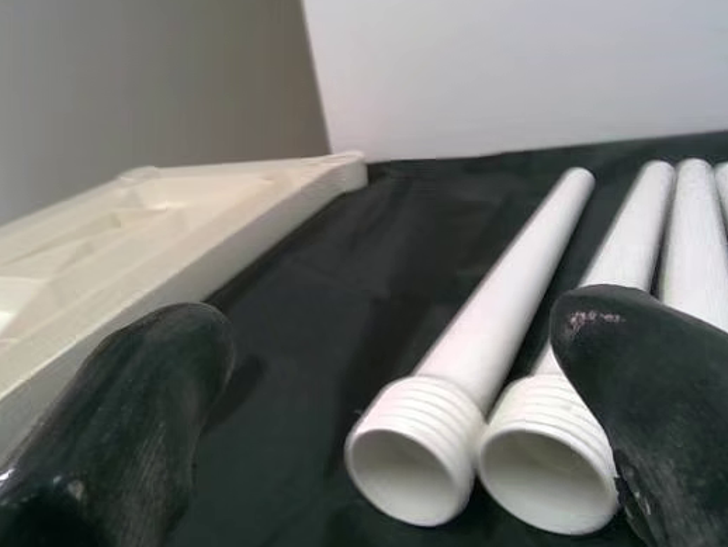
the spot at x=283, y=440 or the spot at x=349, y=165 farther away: the spot at x=349, y=165
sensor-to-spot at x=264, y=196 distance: 0.595 m
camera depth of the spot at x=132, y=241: 0.540 m
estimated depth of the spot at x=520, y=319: 0.285 m
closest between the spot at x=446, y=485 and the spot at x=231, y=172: the spot at x=446, y=485
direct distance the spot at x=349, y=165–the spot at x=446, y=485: 0.500 m
